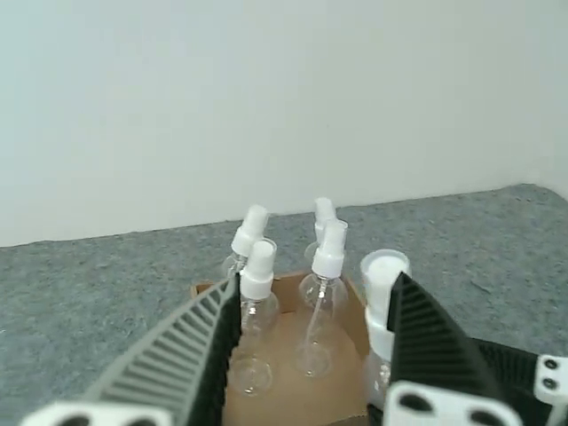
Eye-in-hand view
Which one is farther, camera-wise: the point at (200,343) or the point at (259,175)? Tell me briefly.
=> the point at (259,175)
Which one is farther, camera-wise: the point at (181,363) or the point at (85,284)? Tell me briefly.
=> the point at (85,284)
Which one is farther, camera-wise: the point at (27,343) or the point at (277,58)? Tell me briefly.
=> the point at (277,58)
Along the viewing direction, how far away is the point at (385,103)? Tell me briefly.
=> Close to 21.1 inches.
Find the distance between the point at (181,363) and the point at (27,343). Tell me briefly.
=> Straight line: 13.1 inches.
